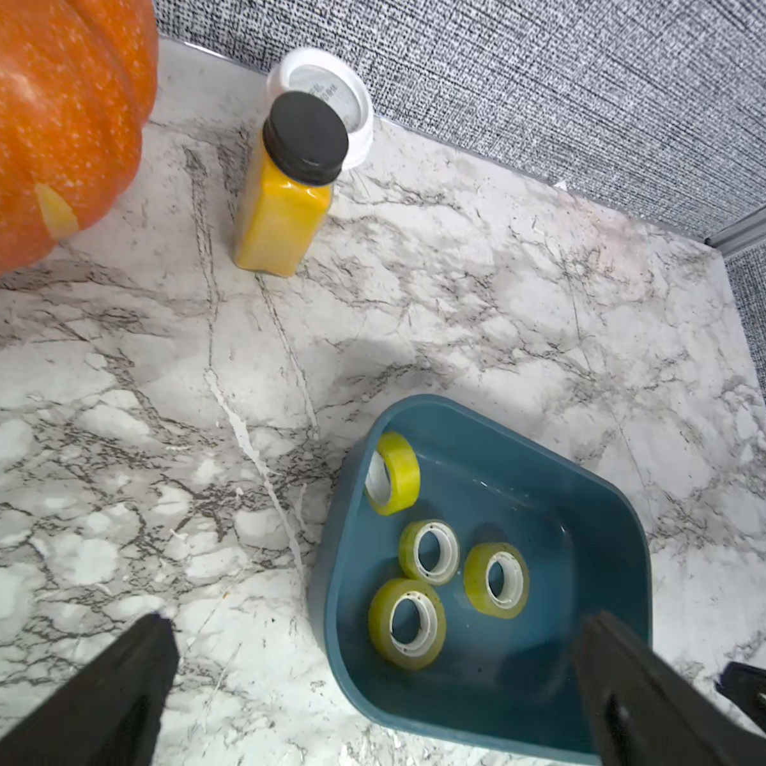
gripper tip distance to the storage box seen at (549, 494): 28.4 cm
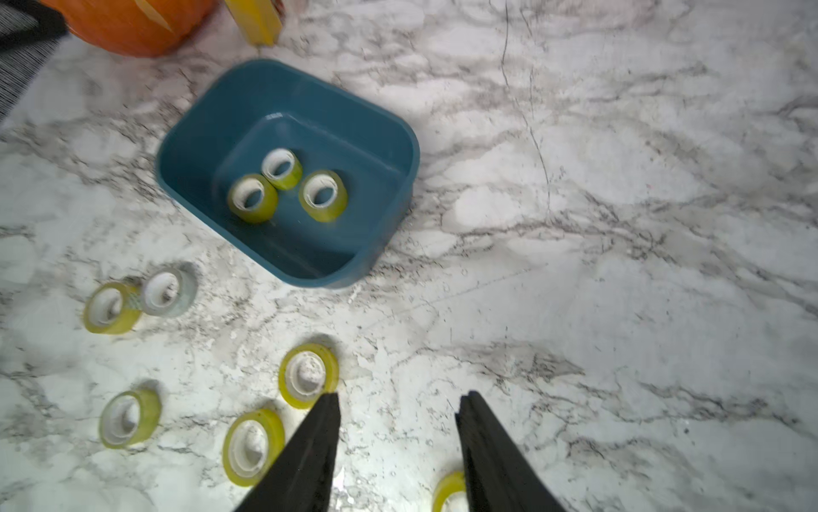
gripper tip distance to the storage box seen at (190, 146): 34.9 cm
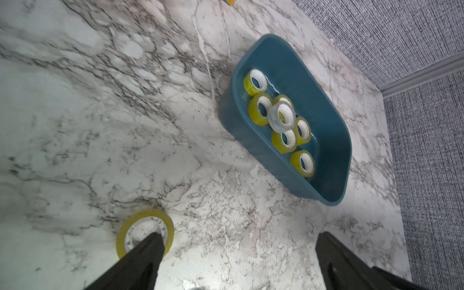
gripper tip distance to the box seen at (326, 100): 27.4 cm
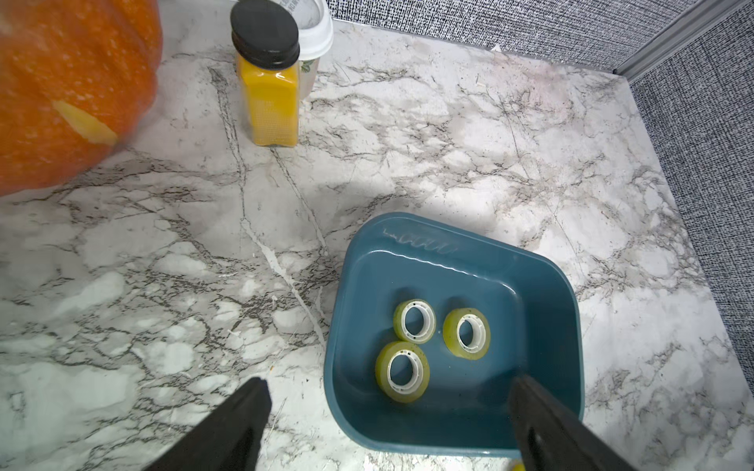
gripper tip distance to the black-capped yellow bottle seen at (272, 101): 20.4 cm
